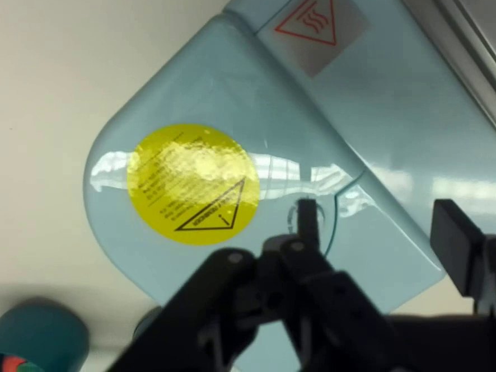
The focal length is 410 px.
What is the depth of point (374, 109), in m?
0.192
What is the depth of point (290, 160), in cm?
19.4
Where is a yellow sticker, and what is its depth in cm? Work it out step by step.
Pixel: (193, 184)
Edges: (126, 184), (260, 184)
Size in the image = 260 - 126 = 134 px
True size ≈ 6.5 cm
Depth = focal length * true size / size in the image = 410 * 6.5 / 134 = 19.9 cm
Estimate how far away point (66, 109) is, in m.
0.394
